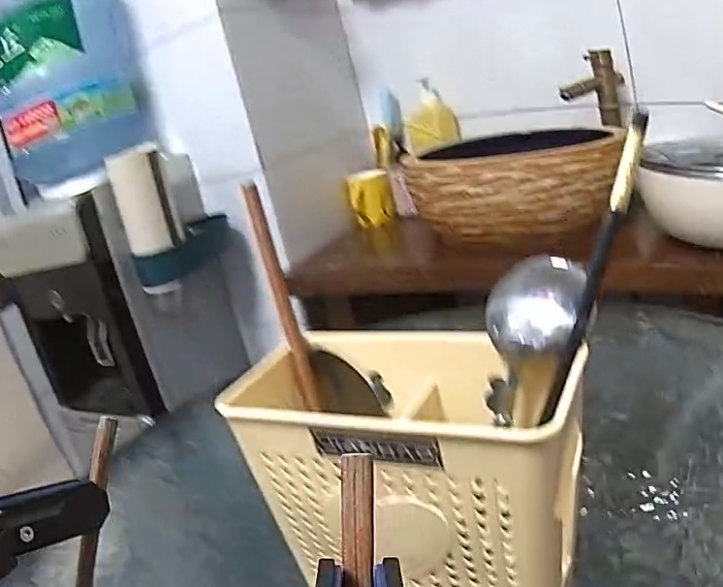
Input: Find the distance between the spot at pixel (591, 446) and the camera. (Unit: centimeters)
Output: 40.8 centimeters.
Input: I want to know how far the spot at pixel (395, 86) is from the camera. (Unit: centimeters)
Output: 127.6 centimeters.
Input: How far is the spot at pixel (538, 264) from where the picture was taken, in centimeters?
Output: 25.4 centimeters.
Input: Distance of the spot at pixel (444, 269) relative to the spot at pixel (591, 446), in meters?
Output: 0.494 meters.
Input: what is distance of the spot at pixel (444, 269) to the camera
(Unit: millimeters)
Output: 879 millimeters.
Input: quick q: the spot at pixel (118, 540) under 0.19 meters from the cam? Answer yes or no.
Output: No.
